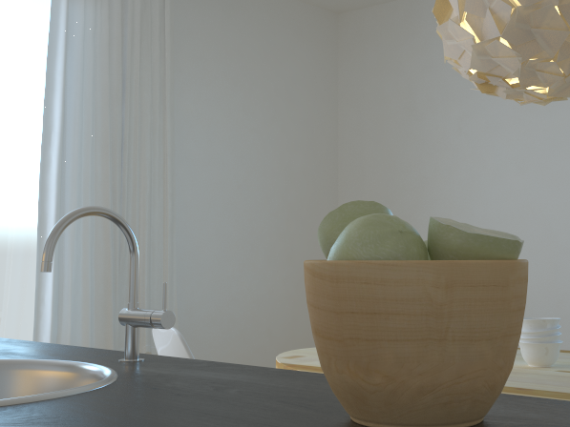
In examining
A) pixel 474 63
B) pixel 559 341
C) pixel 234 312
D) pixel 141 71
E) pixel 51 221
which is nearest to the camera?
pixel 474 63

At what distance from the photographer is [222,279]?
15.6 ft

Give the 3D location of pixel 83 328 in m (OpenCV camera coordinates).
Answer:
(-0.91, 0.52, 3.99)

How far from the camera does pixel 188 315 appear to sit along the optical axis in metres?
4.59

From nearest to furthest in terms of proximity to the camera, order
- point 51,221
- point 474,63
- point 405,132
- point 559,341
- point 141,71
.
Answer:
point 474,63
point 559,341
point 51,221
point 141,71
point 405,132

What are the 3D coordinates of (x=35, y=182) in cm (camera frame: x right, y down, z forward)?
(-116, -15, 407)

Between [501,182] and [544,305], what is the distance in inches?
28.3

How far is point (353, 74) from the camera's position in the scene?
5.45m

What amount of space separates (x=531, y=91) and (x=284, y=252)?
2715mm

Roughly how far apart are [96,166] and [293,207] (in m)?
1.46

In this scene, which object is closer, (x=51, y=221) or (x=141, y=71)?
(x=51, y=221)

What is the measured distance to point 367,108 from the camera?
536 cm

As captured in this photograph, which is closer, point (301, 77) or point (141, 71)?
point (141, 71)

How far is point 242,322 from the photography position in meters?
4.86

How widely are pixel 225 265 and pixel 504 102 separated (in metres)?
1.82

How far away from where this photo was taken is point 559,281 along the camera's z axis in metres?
4.41

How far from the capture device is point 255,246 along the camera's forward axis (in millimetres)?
4951

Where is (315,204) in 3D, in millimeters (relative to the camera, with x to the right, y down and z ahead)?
(194, -58, 5340)

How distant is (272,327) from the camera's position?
5.03 metres

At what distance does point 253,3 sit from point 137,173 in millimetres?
1388

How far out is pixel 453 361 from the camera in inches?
26.9

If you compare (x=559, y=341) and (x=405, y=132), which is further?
(x=405, y=132)

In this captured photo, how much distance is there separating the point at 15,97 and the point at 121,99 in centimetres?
48
